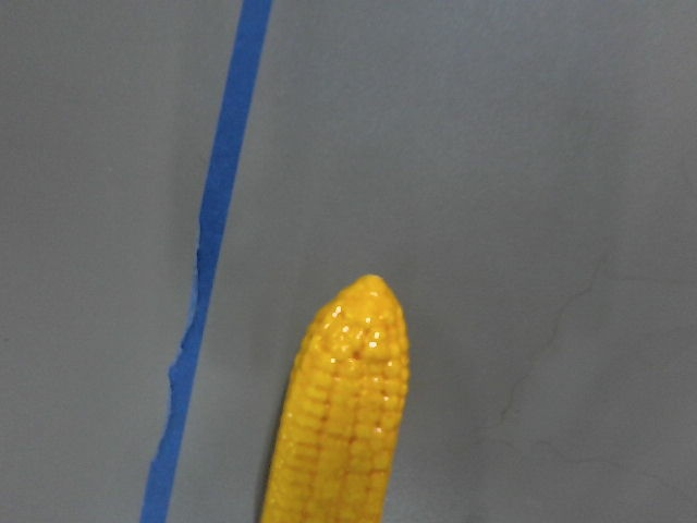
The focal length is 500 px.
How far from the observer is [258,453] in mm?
192

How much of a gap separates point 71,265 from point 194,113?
0.073 meters

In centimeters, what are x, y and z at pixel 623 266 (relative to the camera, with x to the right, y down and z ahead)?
(9.7, 0.2, 17.8)

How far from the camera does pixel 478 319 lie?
182mm

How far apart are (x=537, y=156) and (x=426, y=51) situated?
0.053m

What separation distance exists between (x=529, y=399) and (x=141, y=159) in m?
0.166

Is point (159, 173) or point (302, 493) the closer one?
point (302, 493)

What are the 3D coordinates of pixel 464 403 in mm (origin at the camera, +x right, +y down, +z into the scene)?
(43, 53, 186)

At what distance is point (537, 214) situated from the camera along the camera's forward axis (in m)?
0.177

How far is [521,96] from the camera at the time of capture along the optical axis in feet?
0.564

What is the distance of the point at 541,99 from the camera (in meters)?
0.172

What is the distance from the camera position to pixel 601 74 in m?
0.170

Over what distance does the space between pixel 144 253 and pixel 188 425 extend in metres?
0.067

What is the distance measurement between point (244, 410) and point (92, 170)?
10.4 centimetres

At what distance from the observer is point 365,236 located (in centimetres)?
18.0

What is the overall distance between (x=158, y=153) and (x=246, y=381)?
8.9 centimetres

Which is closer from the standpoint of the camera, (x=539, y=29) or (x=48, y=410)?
(x=539, y=29)

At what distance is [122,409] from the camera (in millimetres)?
192

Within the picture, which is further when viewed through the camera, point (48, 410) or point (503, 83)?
point (48, 410)

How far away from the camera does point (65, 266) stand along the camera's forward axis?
0.610 ft

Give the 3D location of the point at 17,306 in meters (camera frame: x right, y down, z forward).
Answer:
(-0.125, 0.018, 0.189)
